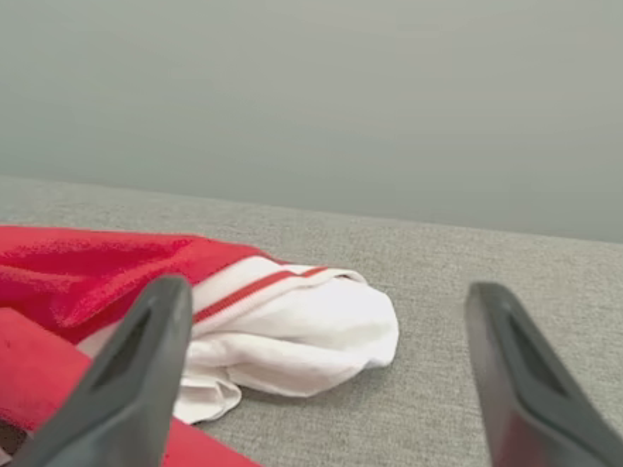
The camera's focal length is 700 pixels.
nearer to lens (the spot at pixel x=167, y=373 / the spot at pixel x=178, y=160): The spot at pixel x=167, y=373
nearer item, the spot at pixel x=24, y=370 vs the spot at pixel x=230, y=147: The spot at pixel x=24, y=370
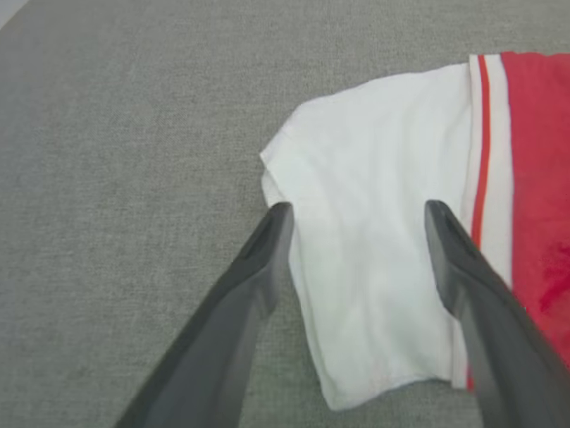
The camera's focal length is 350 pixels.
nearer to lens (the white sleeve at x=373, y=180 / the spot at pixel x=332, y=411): The spot at pixel x=332, y=411
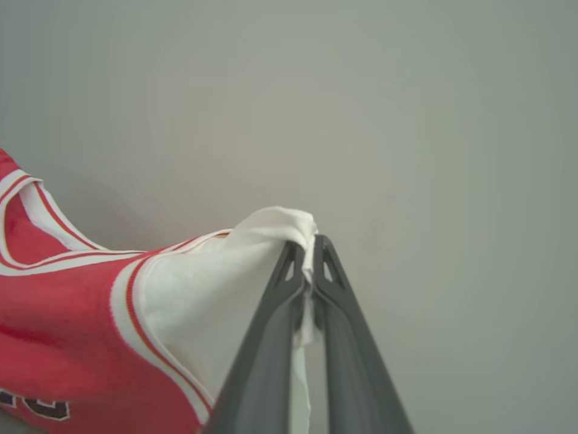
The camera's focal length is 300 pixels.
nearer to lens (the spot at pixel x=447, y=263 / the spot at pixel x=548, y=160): The spot at pixel x=548, y=160
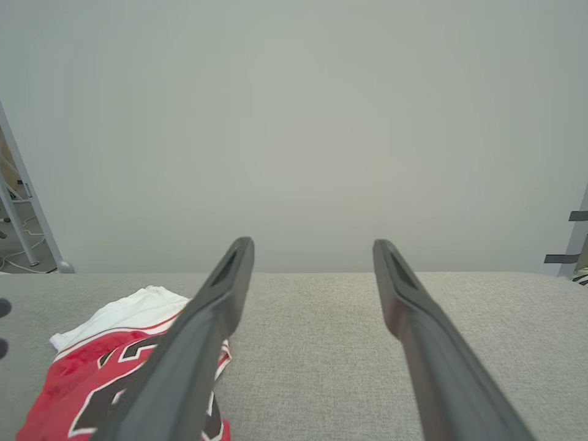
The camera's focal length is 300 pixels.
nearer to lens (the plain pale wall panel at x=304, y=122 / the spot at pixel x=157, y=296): The spot at pixel x=157, y=296
